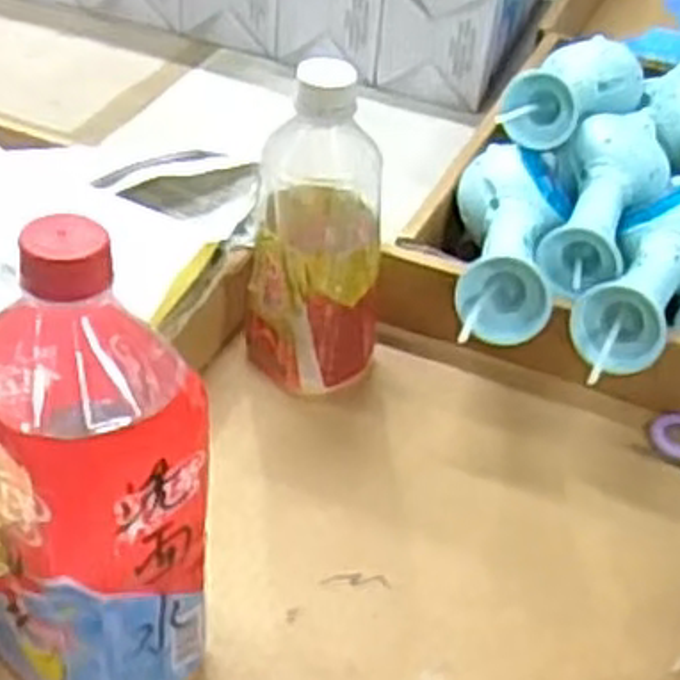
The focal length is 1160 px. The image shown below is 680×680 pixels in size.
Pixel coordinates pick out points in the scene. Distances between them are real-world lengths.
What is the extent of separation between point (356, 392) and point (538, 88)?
24.3cm

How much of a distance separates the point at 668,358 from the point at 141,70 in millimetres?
537

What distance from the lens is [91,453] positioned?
39.6 centimetres

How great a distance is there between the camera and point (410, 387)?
26.75 inches

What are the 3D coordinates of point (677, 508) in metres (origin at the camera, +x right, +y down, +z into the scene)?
(0.182, 0.091, 0.613)

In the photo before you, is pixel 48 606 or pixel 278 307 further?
pixel 278 307

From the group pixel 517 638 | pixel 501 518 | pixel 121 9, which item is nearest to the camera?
pixel 517 638

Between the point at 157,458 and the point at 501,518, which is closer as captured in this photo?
the point at 157,458

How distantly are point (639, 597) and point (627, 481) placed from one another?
0.081 metres

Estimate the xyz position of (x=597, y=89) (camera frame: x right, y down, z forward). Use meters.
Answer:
(0.187, -0.182, 0.837)

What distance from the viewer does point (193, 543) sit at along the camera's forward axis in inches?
17.93

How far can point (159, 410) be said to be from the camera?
410 millimetres

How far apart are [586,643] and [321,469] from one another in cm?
16.8

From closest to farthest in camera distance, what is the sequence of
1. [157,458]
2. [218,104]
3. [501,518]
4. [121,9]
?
[157,458] → [501,518] → [218,104] → [121,9]

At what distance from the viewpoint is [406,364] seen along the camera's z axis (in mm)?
693

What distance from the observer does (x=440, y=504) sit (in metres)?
0.603

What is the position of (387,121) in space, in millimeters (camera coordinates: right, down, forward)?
(38, -176, 940)

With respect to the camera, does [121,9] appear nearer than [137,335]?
No

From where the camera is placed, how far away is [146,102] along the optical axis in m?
0.925

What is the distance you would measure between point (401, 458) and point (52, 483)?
0.874ft

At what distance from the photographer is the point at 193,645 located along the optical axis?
0.494 meters

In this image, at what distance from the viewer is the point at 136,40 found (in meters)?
1.018

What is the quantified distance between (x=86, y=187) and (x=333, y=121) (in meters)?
0.198
